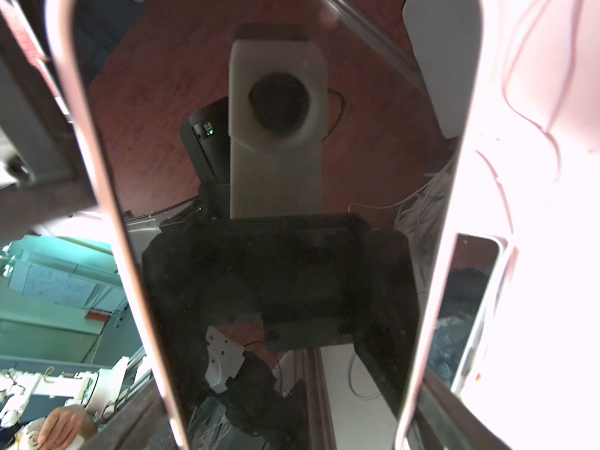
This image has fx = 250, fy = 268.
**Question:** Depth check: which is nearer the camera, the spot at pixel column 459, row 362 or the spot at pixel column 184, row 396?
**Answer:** The spot at pixel column 184, row 396, it seems.

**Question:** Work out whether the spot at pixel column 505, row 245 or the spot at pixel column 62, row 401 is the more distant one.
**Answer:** the spot at pixel column 62, row 401

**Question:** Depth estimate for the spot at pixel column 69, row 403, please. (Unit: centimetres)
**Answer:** Close to 75.2 centimeters.

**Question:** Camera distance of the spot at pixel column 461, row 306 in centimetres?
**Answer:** About 21.9 centimeters.

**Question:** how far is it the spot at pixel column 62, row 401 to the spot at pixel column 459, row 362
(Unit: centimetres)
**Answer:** Looks like 109.5 centimeters.

